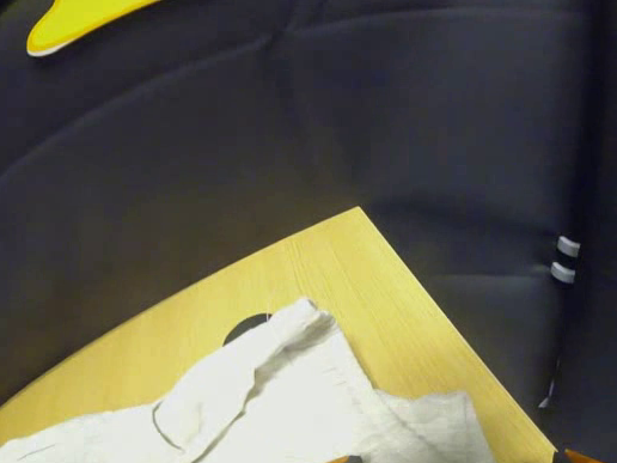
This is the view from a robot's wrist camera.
the point at (506, 427) distance from viewpoint = 14.5 centimeters
greater camera distance (the point at (398, 329), the point at (354, 159)) = the point at (354, 159)
range to the point at (556, 138) = 32.0 centimeters
the point at (140, 402) depth (from camera) = 27.6 centimeters
nearest pick (the point at (177, 455), the point at (268, 264)) = the point at (177, 455)
